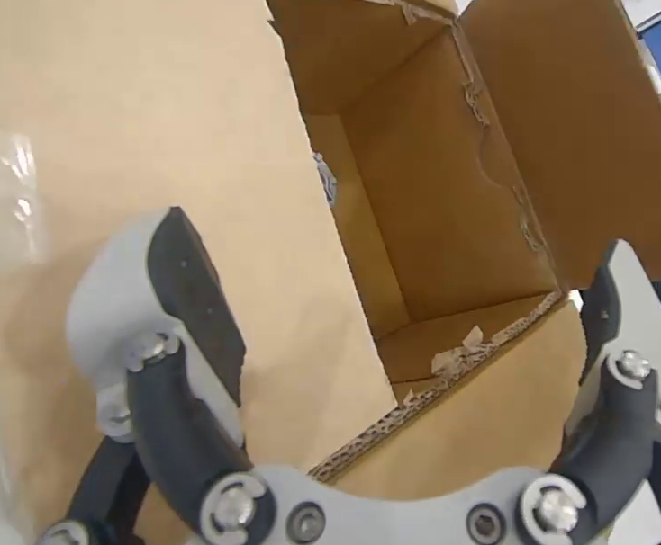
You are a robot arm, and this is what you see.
Question: What distance separates the point at (x=444, y=31) from the camera?
Answer: The depth of the point at (x=444, y=31) is 0.308 m.

Question: What distance separates the point at (x=30, y=55) from the camera?
Answer: The depth of the point at (x=30, y=55) is 0.127 m.

Question: What distance separates the point at (x=87, y=405) from the camera?
Answer: The depth of the point at (x=87, y=405) is 0.123 m.

Question: What distance separates the point at (x=8, y=265) from the camera?
Answer: The depth of the point at (x=8, y=265) is 0.118 m.

Question: What distance separates the point at (x=347, y=451) from the camera?
Answer: The depth of the point at (x=347, y=451) is 0.165 m.

Question: What distance separates the point at (x=276, y=21) from the camera?
Answer: The depth of the point at (x=276, y=21) is 0.247 m.

Question: How far do you reckon the point at (x=276, y=21) is from the point at (x=8, y=265)?
Answer: The segment joining the point at (x=276, y=21) and the point at (x=8, y=265) has a length of 0.203 m.

Question: Report the depth value at the point at (x=621, y=422).
Answer: The range from the camera to the point at (x=621, y=422) is 0.068 m.

